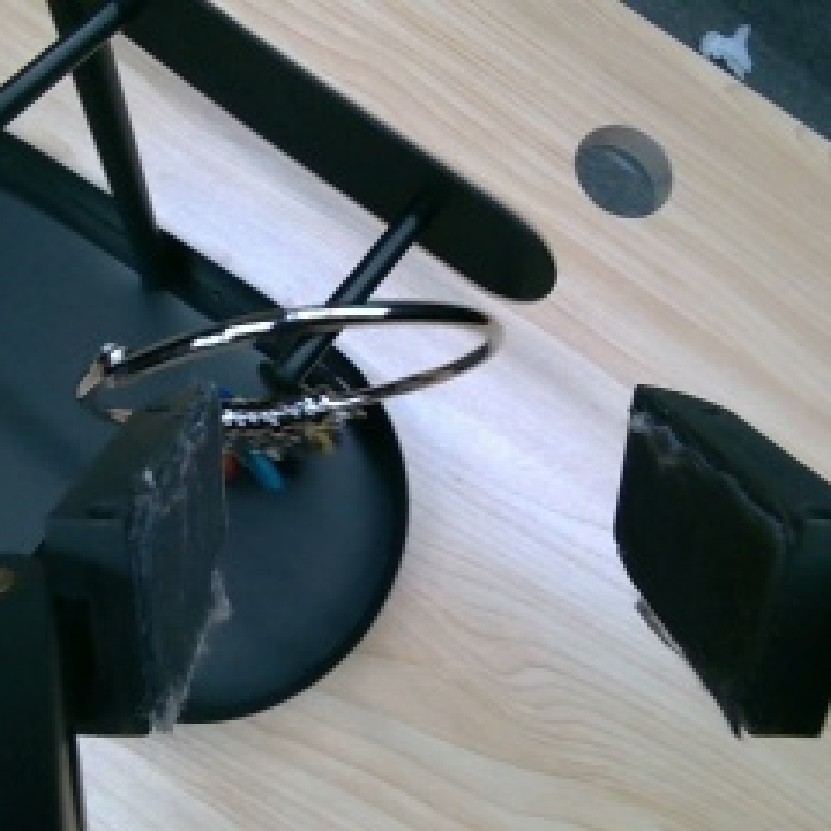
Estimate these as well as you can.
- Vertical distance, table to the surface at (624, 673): 0 mm
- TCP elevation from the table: 198 mm
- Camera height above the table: 306 mm
